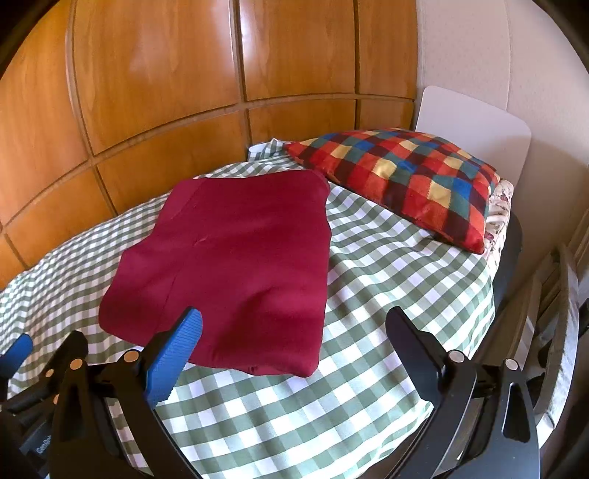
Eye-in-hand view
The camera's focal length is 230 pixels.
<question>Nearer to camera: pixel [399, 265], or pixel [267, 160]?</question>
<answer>Pixel [399, 265].</answer>
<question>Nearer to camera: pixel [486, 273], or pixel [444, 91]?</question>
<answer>Pixel [486, 273].</answer>
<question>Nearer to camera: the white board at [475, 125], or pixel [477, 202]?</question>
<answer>Pixel [477, 202].</answer>
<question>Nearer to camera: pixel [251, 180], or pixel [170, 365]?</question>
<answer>Pixel [170, 365].</answer>
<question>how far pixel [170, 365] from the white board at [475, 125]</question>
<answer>About 100.9 cm.</answer>
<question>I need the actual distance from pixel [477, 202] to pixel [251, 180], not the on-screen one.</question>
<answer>About 34.4 cm.</answer>
